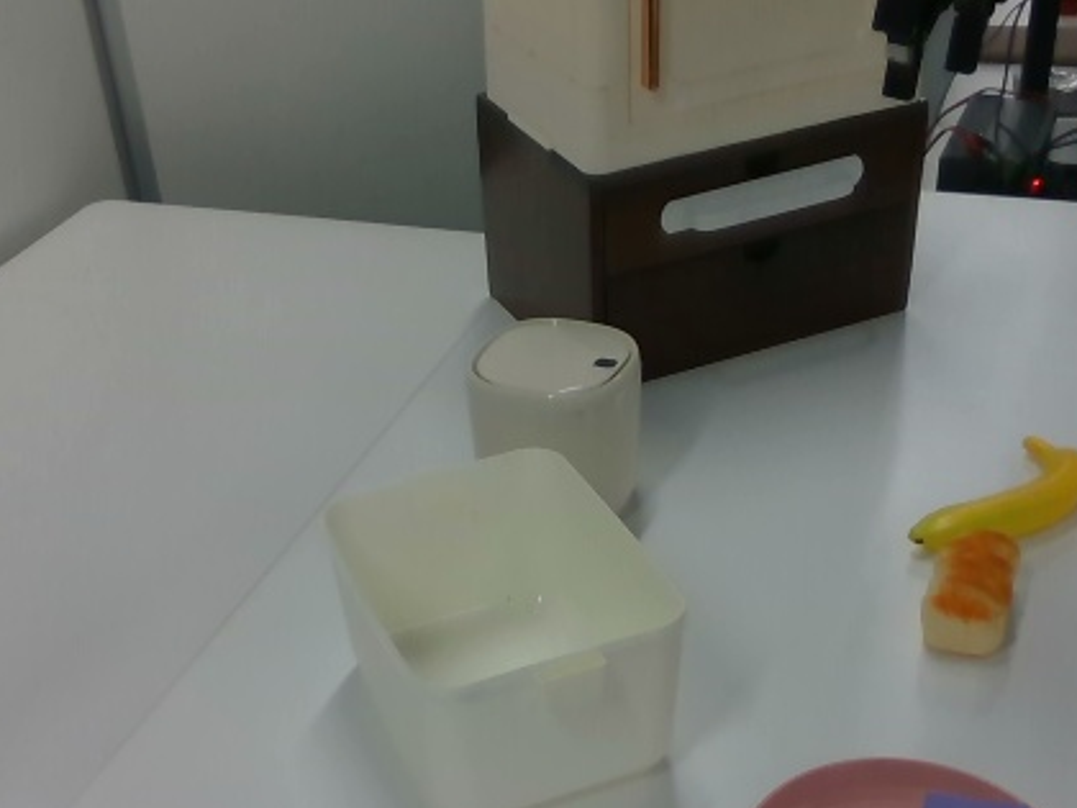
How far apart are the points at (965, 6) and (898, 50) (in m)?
0.102
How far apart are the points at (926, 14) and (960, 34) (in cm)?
9.6
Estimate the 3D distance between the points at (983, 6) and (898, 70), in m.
0.099
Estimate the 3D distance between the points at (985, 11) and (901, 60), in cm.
10.0
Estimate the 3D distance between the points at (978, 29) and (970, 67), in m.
0.026
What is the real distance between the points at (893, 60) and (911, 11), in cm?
4.2
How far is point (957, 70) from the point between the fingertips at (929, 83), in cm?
4.3
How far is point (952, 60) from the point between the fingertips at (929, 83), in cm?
4.4
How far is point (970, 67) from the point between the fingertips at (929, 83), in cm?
4.4
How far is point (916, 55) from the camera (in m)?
1.033
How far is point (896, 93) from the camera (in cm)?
104.8
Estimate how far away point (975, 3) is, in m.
1.091
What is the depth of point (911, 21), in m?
1.005
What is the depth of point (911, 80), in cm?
104.3
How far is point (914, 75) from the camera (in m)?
1.040
